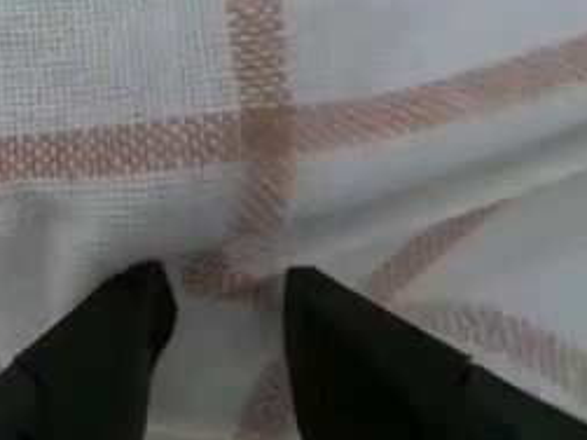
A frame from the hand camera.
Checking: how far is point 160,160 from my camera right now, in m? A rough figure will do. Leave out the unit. 0.10
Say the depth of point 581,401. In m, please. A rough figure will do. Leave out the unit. 0.13
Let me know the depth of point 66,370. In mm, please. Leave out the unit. 71
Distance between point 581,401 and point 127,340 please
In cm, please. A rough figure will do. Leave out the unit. 8
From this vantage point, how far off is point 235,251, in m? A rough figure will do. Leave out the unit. 0.11
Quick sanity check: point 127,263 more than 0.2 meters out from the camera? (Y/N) N.
